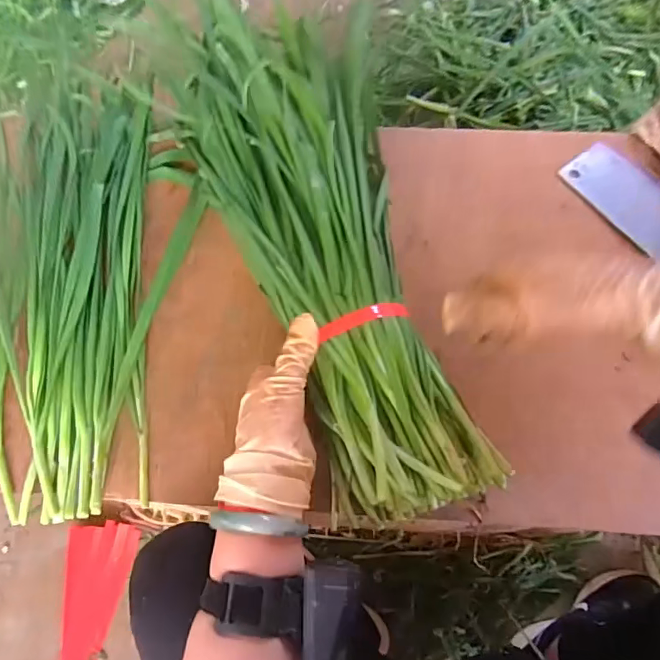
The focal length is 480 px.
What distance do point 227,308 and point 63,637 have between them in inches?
24.08

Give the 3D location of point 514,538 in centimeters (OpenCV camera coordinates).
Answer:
(26.0, 29.7, 64.3)

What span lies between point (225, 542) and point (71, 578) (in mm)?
570

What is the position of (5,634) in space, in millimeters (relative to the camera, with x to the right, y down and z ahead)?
(-508, 476, 672)

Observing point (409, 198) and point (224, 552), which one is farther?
point (409, 198)

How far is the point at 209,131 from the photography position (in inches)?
18.05

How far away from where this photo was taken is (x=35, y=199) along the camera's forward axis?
0.522 m

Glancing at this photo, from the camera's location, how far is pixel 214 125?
0.459m

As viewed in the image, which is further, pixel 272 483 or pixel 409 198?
pixel 409 198

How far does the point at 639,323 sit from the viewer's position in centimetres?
28.4

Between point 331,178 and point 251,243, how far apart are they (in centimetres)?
8.3

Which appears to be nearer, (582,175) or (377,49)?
(582,175)

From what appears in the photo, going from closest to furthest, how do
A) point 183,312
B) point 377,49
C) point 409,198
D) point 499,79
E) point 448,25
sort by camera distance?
point 183,312 → point 409,198 → point 499,79 → point 448,25 → point 377,49

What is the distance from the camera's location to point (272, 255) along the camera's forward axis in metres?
0.412

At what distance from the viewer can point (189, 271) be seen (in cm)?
48.7

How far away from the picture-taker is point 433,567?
700 mm

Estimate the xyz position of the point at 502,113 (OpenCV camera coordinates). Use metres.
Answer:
(0.285, -0.344, 0.881)

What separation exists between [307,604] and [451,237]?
37.4 centimetres

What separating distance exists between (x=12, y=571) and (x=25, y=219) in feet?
1.921

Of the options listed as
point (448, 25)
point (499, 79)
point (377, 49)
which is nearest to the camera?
point (499, 79)

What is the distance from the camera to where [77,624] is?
0.673 m

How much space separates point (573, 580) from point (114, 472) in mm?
686

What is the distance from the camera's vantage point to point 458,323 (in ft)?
1.106
